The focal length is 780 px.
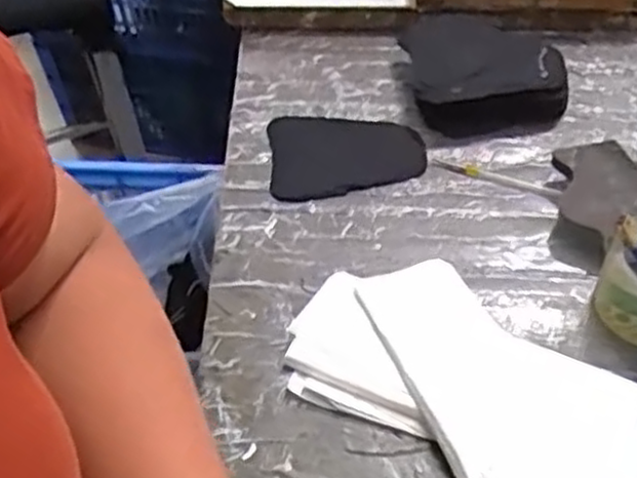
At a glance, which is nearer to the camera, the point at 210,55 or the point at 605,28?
the point at 605,28

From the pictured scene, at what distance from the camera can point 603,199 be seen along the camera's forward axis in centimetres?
67.2

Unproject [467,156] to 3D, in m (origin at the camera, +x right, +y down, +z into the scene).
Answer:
(0.141, -0.079, 0.735)

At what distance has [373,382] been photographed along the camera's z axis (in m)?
0.57

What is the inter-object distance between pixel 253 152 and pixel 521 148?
0.840 ft

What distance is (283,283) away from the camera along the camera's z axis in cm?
64.9

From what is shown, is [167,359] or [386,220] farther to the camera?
[386,220]

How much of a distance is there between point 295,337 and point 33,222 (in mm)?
302

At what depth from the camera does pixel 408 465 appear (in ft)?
1.80

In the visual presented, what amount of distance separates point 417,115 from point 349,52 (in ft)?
0.39

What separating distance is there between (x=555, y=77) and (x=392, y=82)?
0.16 m

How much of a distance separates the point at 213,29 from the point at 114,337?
119.6 cm

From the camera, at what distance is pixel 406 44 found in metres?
0.82

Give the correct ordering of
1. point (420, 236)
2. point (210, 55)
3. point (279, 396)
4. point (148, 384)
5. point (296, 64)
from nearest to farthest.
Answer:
point (148, 384), point (279, 396), point (420, 236), point (296, 64), point (210, 55)

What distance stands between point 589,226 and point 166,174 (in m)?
0.51

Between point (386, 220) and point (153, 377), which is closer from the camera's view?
point (153, 377)

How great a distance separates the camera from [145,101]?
67.00 inches

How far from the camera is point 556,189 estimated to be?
70.0 cm

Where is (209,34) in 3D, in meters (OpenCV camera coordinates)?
(-0.207, -0.390, 1.490)

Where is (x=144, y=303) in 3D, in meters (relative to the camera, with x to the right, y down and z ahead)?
(-0.090, 0.033, 0.407)

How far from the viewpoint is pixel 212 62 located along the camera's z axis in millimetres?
1526

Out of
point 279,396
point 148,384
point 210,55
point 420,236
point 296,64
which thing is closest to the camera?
point 148,384

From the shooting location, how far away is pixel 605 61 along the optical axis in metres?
0.81
